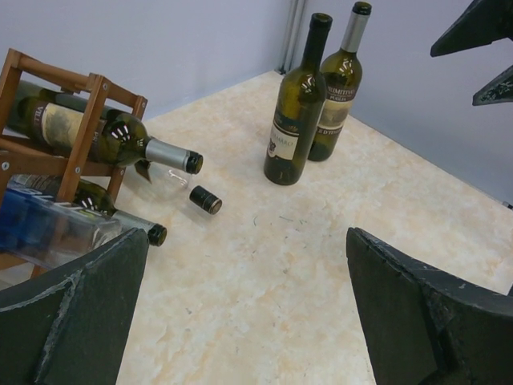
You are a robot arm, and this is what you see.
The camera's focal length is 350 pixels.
Within the frame, could more equal-width items be lined up side by side to the right of the wine rack at x=5, y=156 than to its left?
yes
If a cursor that belongs on the wine bottle at x=47, y=111 sat on the black cap at x=203, y=198 instead, which way would it be off, left or right?
right
If this image had been mistakenly mirrored left-to-right, on which side of the wine bottle at x=47, y=111 would the black cap at x=203, y=198 appear, right or left?
left
